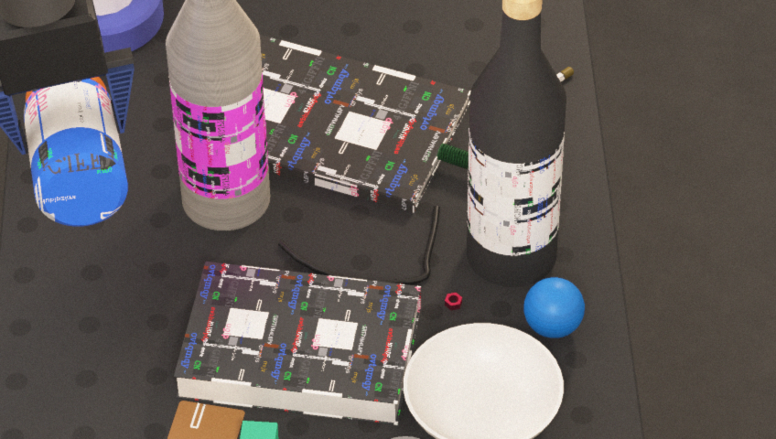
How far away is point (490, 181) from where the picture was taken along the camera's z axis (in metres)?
2.009

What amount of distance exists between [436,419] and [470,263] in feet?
0.555

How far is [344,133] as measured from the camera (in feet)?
7.209

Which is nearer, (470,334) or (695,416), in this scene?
(470,334)

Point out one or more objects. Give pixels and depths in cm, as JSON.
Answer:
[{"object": "book", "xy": [355, 123], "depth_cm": 220.5}, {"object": "jar", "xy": [75, 153], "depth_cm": 190.6}]

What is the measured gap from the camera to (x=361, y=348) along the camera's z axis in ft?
6.619

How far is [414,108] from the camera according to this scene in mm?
2217

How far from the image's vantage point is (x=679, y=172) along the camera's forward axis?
9.892ft

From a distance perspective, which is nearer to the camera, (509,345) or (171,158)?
(509,345)

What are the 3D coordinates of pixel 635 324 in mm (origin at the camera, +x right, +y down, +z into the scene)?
(281, 119, 2859)

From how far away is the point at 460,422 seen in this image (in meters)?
1.997

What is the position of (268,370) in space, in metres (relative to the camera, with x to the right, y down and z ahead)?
(-0.095, 0.120, 2.003)

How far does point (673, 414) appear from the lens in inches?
109.14

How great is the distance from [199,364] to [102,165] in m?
0.196

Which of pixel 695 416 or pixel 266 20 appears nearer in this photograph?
pixel 266 20

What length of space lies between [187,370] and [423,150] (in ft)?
1.042

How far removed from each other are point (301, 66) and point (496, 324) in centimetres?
33.4

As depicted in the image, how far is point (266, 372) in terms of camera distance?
200.2cm
